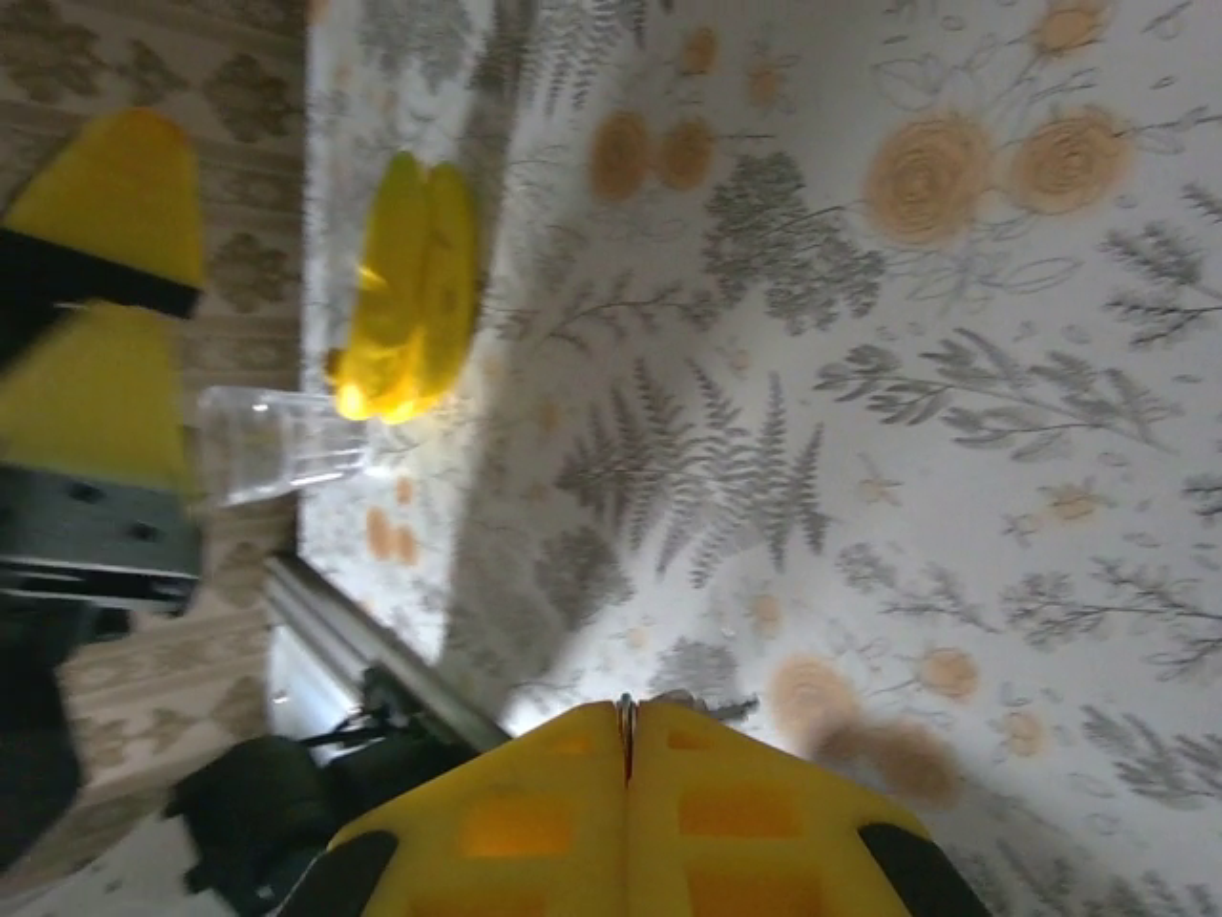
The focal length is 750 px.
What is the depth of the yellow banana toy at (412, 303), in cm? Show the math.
Actual size ≈ 15.2 cm
Endpoints: (383, 421), (448, 163)
Apparent size = √((448 - 383)² + (421 - 163)²) = 266 px
Distance from the camera = focal length × actual size / apparent size = 750 × 15.2 / 266 = 42.9 cm
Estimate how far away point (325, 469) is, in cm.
54.9
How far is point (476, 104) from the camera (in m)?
0.415
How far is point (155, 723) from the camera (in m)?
0.683
